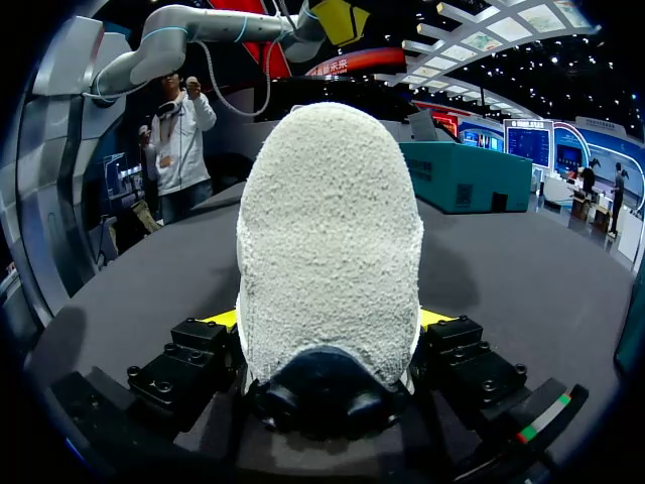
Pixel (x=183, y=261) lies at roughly 0.237 m from the camera.
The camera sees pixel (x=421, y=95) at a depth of 4.316 m.
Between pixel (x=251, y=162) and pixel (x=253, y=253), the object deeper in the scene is pixel (x=251, y=162).
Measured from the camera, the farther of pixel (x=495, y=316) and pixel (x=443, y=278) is pixel (x=443, y=278).
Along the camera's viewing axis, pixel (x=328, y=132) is 0.061 m out.
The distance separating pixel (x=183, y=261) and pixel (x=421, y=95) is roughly 6.031 m.
